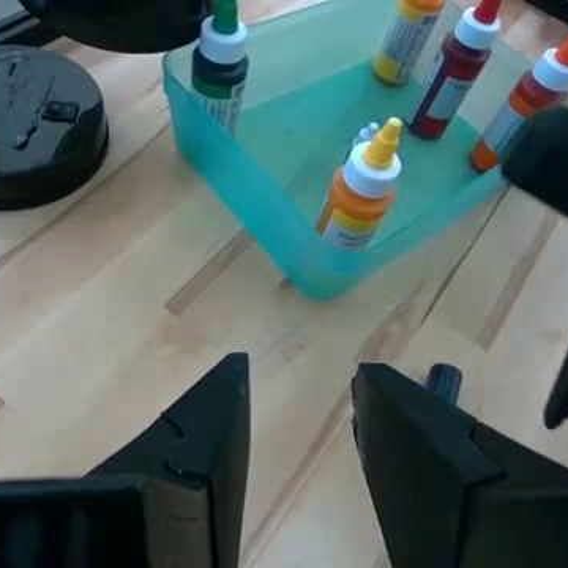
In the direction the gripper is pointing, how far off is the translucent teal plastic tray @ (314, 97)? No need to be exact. 35 centimeters
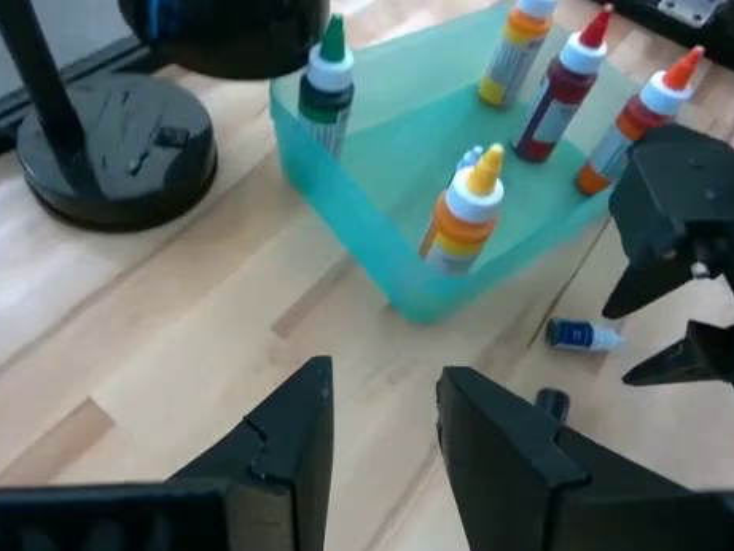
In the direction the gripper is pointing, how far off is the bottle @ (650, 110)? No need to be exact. 26 centimeters
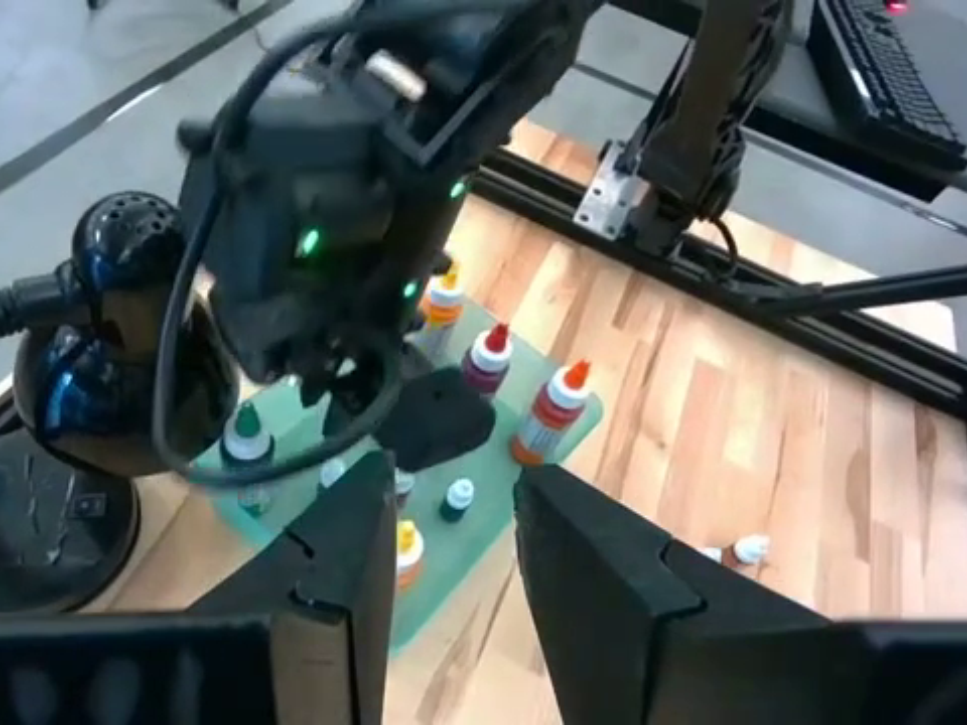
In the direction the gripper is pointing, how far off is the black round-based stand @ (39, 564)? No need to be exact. 23 centimeters
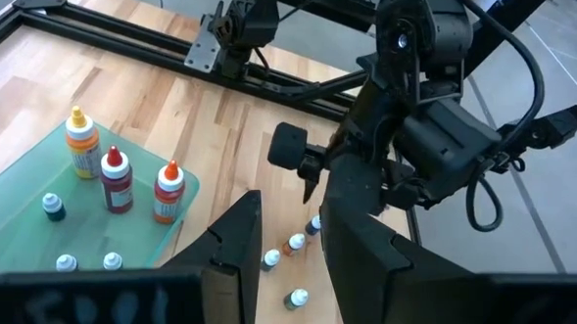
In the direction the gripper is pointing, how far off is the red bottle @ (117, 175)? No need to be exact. 21 centimeters
